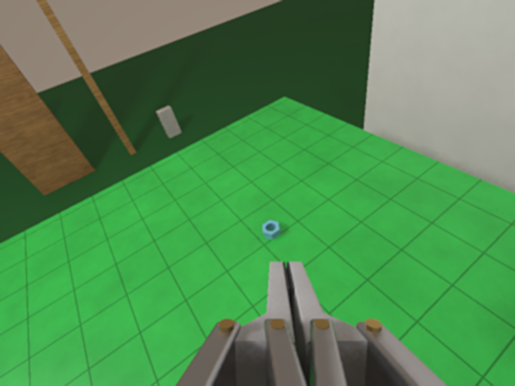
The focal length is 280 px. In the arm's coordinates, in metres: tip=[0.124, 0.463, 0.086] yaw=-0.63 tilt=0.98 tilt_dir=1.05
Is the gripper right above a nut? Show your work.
Nut: at (271, 233)
Where the gripper would land if it went straight down: (305, 367)
Gap right in the picture: about -0.024 m
Gap up in the picture: about 0.133 m
Picture right, in the arm's axes = (cos(yaw), sin(yaw)) = (cos(-0.63), sin(-0.63)) = (0.808, -0.589)
Picture up, in the arm's axes = (-sin(yaw), cos(yaw)) = (0.589, 0.808)
Move = gap right * picture right + gap up * picture up = -0.024 * (0.808, -0.589) + 0.133 * (0.589, 0.808) = (0.059, 0.122) m
Goal = tip + move = (0.124, 0.463) + (0.059, 0.122) = (0.183, 0.585) m
Length of the move = sqrt(0.059^2 + 0.122^2) = 0.136 m
Lined up (within 0.02 m)? 0.136 >= 0.02, so no
